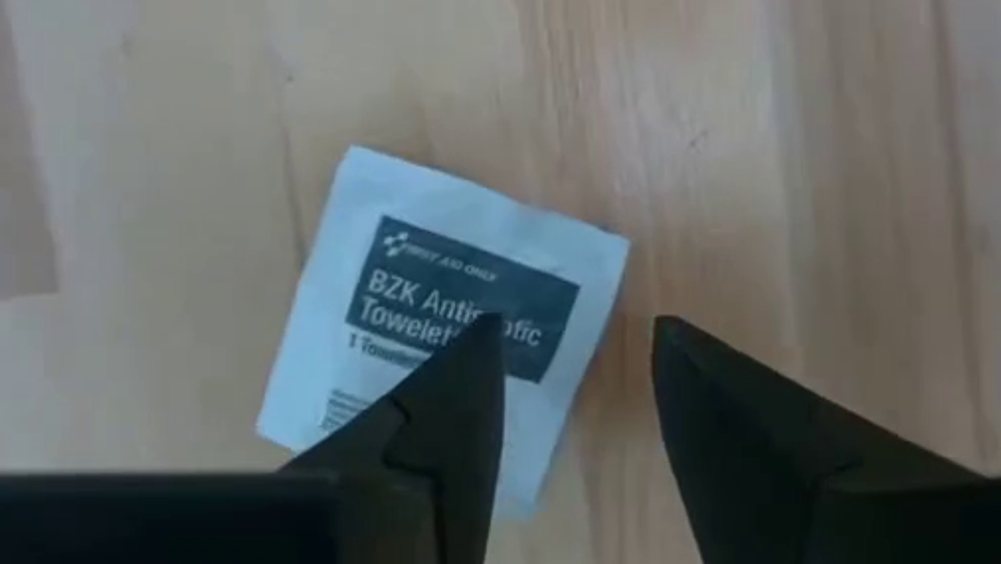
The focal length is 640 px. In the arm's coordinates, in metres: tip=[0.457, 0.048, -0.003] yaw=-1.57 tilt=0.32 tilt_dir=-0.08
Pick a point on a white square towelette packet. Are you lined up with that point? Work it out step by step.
White square towelette packet: at (450, 299)
Where the gripper would land: (576, 329)
Offset right in the picture ≈ -0.023 m
Offset up in the picture ≈ 0.005 m
Picture right, in the arm's axes = (cos(yaw), sin(yaw)) = (cos(-1.57), sin(-1.57)) = (0.001, -1.000)
Picture up, in the arm's axes = (-sin(yaw), cos(yaw)) = (1.000, 0.001)
Move = offset right × picture right + offset up × picture up = -0.023 × (0.001, -1.000) + 0.005 × (1.000, 0.001) = (0.005, 0.023) m
New position = tip + move = (0.457, 0.048) + (0.005, 0.023) = (0.462, 0.071) m
Length of the move = √(0.005² + 0.023²) = 0.024 m
Lined up (within 0.02 m)? 0.024 ≥ 0.02, so no
